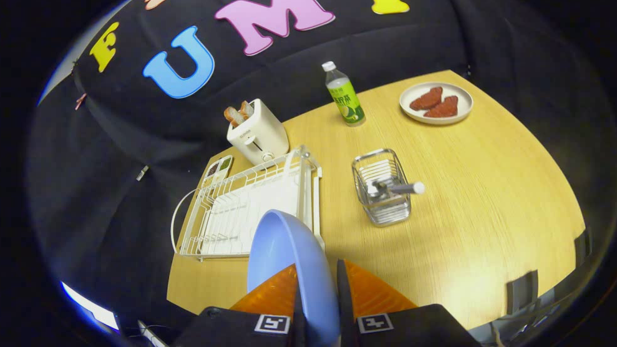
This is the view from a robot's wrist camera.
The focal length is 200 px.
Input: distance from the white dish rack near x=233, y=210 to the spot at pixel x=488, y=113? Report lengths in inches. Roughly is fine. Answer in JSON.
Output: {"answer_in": 30}
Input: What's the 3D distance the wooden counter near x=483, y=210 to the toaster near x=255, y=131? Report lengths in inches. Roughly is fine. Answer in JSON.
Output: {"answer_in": 22}
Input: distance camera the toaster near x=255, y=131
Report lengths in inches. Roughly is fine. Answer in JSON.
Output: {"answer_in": 20}
